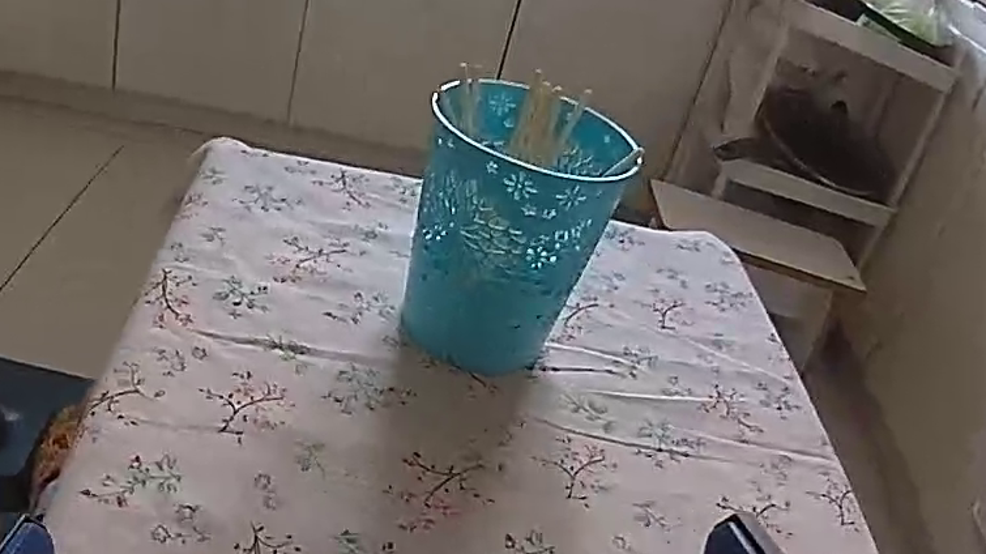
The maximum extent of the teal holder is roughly 20 cm.
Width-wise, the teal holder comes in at 12 cm.
